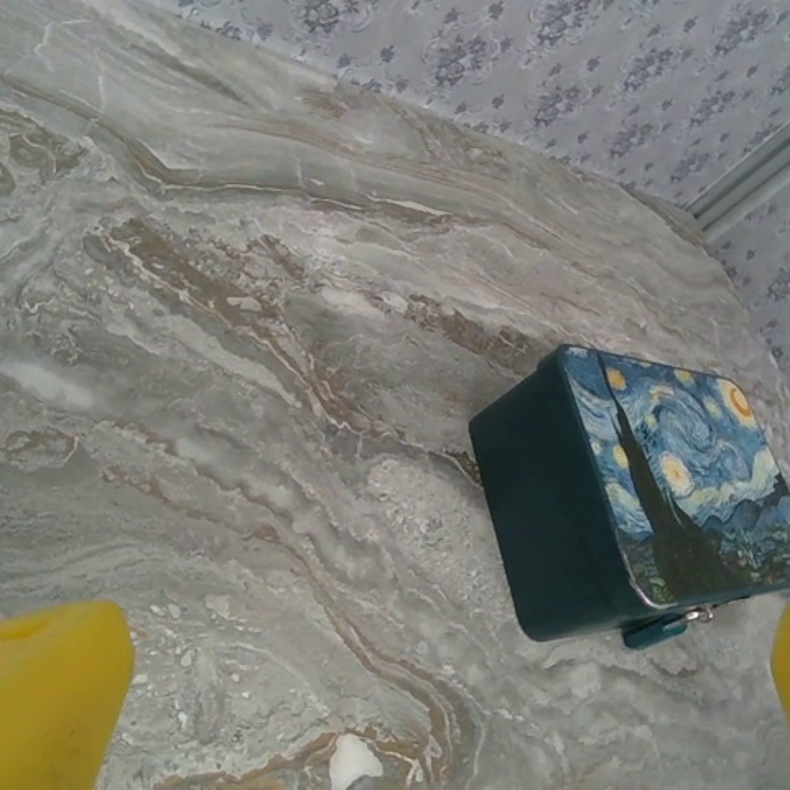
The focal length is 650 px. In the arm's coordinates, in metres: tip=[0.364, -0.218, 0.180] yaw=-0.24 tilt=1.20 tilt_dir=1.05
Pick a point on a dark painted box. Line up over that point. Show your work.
Dark painted box: pixel (642, 509)
Where the gripper would land: (149, 776)
Error right in the image ≈ 0.165 m
Error up in the image ≈ 0.109 m
Image right, in the arm's axes = (cos(yaw), sin(yaw)) = (cos(-0.24), sin(-0.24)) = (0.971, -0.238)
Image up, in the arm's axes = (-sin(yaw), cos(yaw)) = (0.238, 0.971)
Move = error right × image right + error up × image up = 0.165 × (0.971, -0.238) + 0.109 × (0.238, 0.971) = (0.186, 0.067) m
Goal = tip + move = (0.364, -0.218) + (0.186, 0.067) = (0.550, -0.151) m
Length of the move = √(0.186² + 0.067²) = 0.198 m
Lined up already (within 0.02 m)? 0.198 ≥ 0.02, so no
